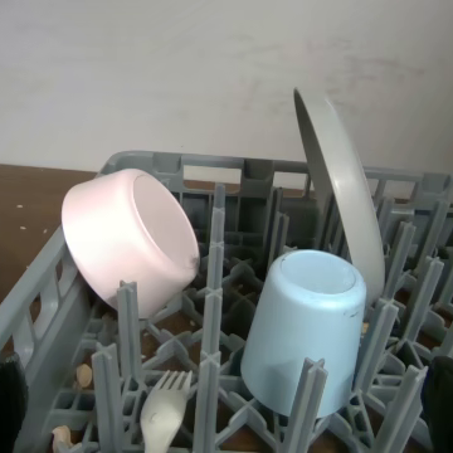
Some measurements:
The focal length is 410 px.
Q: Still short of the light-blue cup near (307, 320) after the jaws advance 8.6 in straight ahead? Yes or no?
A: no
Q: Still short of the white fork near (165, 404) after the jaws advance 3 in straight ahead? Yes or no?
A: yes
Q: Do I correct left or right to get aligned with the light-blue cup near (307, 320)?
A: right
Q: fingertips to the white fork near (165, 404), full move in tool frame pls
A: left 3.3 cm, down 12.8 cm, forward 10.6 cm
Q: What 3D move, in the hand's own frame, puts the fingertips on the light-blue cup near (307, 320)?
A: right 4.7 cm, down 6.8 cm, forward 11.0 cm
